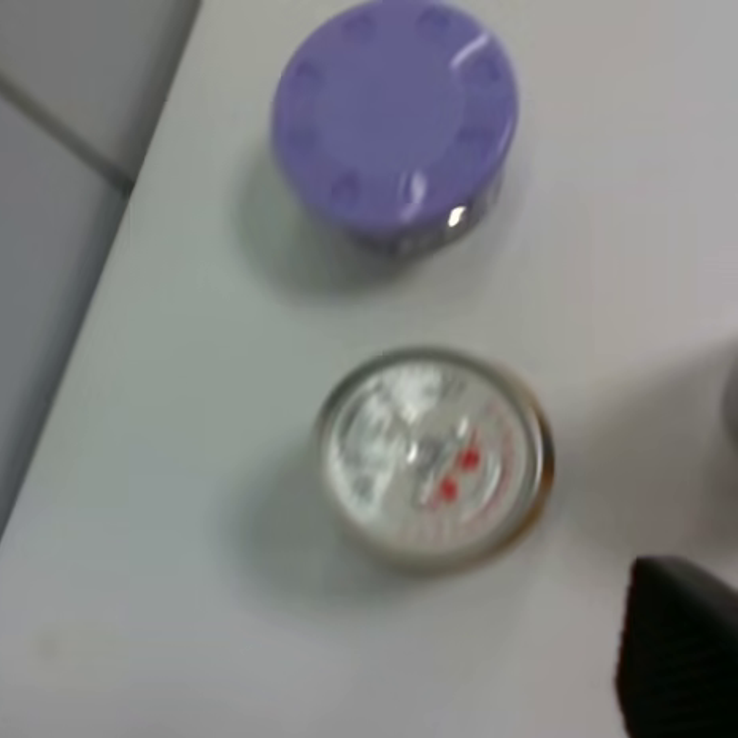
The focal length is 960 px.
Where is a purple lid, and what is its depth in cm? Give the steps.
Location: (392, 116)
Opposite edges: (292, 55), (498, 177)
Size in the image = sqrt((498 - 292)^2 + (177 - 55)^2) = 239 px
Actual size ≈ 7.5 cm
Depth = focal length * actual size / size in the image = 960 * 7.5 / 239 = 30.1 cm
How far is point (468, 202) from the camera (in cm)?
28.8
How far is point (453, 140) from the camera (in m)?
0.287
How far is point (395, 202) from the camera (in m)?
0.289
